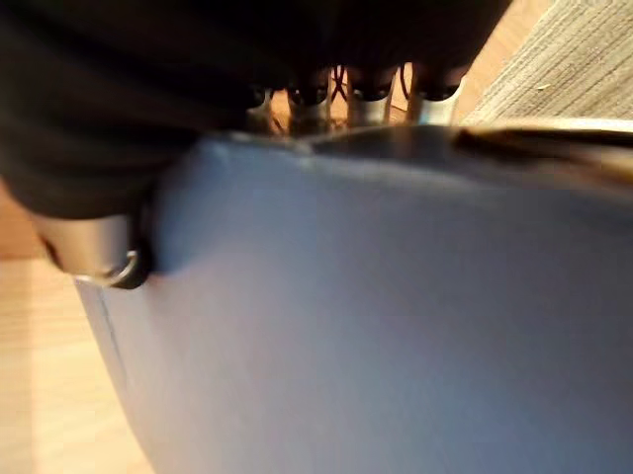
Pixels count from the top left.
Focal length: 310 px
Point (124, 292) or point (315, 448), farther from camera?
Point (124, 292).

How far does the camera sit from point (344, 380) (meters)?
0.065 metres.

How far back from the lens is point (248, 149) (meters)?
0.061 metres.

